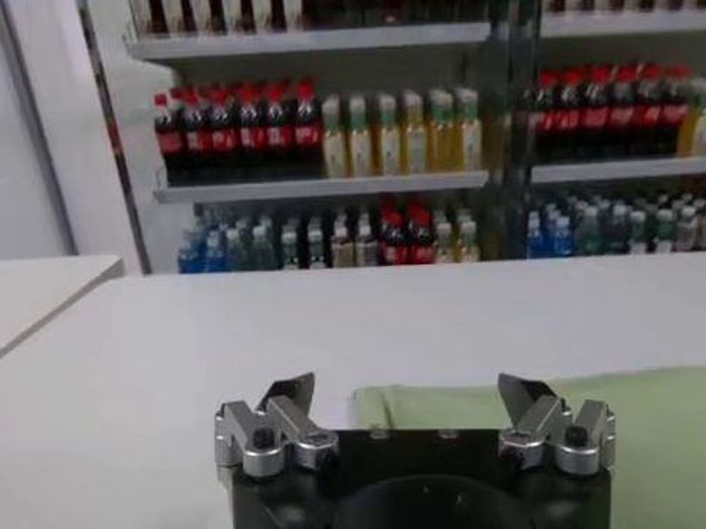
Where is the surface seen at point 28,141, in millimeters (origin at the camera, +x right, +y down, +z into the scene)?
(-1226, -463, 1845)

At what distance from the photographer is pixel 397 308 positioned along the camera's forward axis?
416mm

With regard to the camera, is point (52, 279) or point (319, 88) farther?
point (319, 88)

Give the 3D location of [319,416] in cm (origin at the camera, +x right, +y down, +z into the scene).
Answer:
(-2.0, 9.4, 29.3)

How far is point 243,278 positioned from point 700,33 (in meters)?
1.675

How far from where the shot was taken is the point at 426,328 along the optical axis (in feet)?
1.251

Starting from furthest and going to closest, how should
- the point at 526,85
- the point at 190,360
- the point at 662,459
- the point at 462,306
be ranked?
the point at 526,85, the point at 462,306, the point at 190,360, the point at 662,459

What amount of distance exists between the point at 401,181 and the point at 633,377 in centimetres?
97.5

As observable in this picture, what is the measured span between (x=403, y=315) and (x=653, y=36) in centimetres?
153.3

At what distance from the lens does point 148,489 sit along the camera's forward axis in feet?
0.814

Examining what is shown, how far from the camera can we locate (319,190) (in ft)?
4.098

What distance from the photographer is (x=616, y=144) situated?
124.6 cm

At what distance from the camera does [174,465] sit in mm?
263

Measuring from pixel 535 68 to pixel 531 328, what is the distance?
0.916m

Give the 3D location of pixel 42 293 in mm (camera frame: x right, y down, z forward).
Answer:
(-310, 30, 486)

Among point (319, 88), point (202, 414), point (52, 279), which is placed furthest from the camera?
point (319, 88)

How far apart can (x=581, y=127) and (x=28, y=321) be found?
1268 millimetres

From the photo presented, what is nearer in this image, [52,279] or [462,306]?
[462,306]

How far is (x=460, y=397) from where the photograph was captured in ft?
0.977

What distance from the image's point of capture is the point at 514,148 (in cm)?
112.9

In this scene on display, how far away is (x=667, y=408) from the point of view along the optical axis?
27.4 cm

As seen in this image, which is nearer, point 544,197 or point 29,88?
point 544,197

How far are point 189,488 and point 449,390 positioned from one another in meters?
0.162
